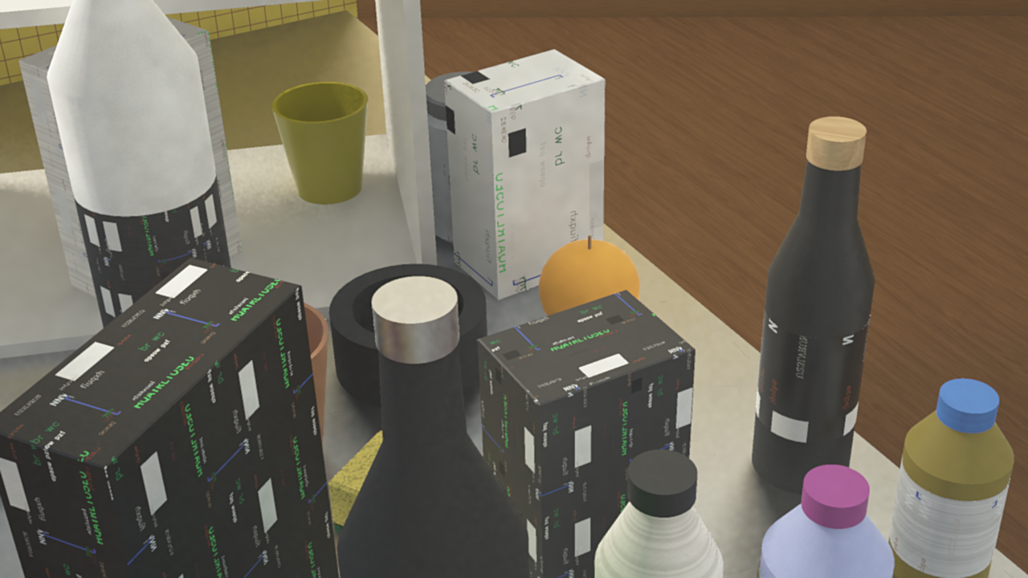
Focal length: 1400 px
Question: Report the depth value at the box seen at (581, 419). Use centimetres. Roughly is fine. Digits only.
Answer: 69

Question: Using depth, how far is the cup seen at (324, 144) from the box seen at (581, 419) (centimetres)? Roughly is fine. Digits only.
Answer: 48

Question: From this vantage point, how far off is the bottle seen at (815, 318) (centimetres)? Roughly is fine. Digits only.
Answer: 78

Question: Between the bottle seen at (815, 318) and the point at (637, 449), how far is it (centimetres)? Roughly is fine. Digits only.
Answer: 14

Question: Could you work out the distance between the point at (56, 232) and the point at (10, 98) (centimetres)? Roughly is fine. Digits only.
Answer: 30

Question: Tell me the distance between the point at (630, 33) and the point at (165, 312). Use centimetres. Roughly is fine. Digits only.
Answer: 246

Question: How far is the cup seen at (324, 144) from where the picture was taken (centimetres)? Roughly is fine. Digits only.
Answer: 110

